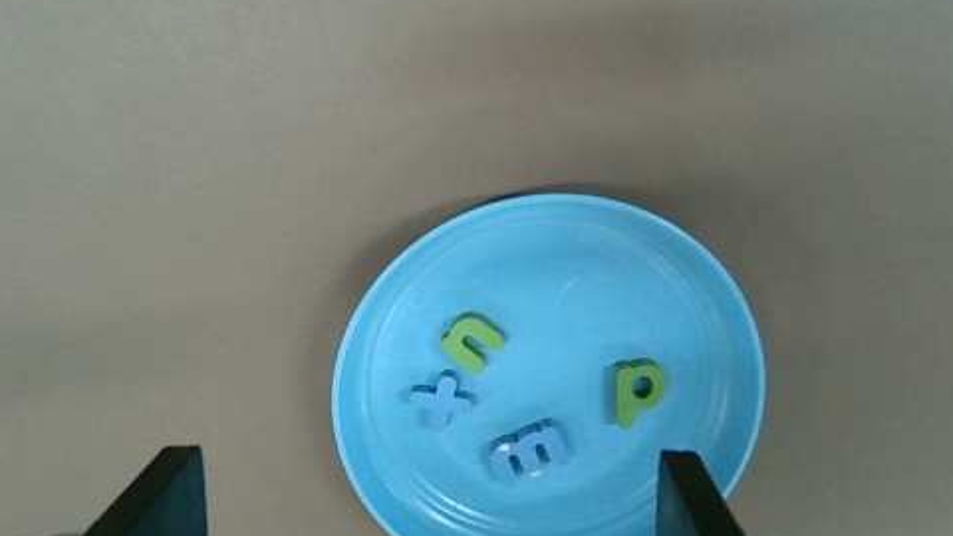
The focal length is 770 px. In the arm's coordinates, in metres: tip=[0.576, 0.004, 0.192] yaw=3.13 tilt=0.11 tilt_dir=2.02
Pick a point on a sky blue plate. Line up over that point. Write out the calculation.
Sky blue plate: at (602, 342)
Spot straight below the gripper: (434, 261)
Error right in the image ≈ 0.080 m
Error up in the image ≈ -0.045 m
Image right, in the arm's axes = (cos(yaw), sin(yaw)) = (cos(3.13), sin(3.13)) = (-1.000, 0.012)
Image up, in the arm's axes = (-sin(yaw), cos(yaw)) = (-0.012, -1.000)
Move = error right × image right + error up × image up = 0.080 × (-1.000, 0.012) + (-0.045) × (-0.012, -1.000) = (-0.079, 0.046) m
Target = tip + move = (0.576, 0.004) + (-0.079, 0.046) = (0.497, 0.050) m
Distance to move = √((-0.079)² + 0.046²) = 0.091 m
Lined up before the move (within 0.02 m)? 0.091 ≥ 0.02, so no
